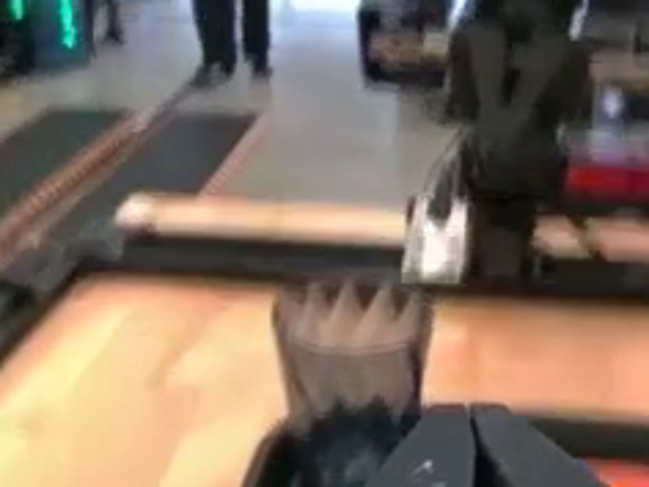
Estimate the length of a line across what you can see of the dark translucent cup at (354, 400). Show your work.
True size ≈ 7.3 cm
Endpoints: (290, 400), (419, 400)
Apparent size = 419 − 290 = 129 px
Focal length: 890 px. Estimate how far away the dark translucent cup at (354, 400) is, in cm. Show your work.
Depth = focal length × true size ÷ apparent size = 890 × 7.3 ÷ 129 = 50.4 cm
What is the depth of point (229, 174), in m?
3.35
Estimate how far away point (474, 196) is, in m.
0.75
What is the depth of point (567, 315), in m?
0.73
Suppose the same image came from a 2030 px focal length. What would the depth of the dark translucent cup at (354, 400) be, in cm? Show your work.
Depth = focal length × true size ÷ apparent size = 2030 × 7.3 ÷ 129 = 114.9 cm
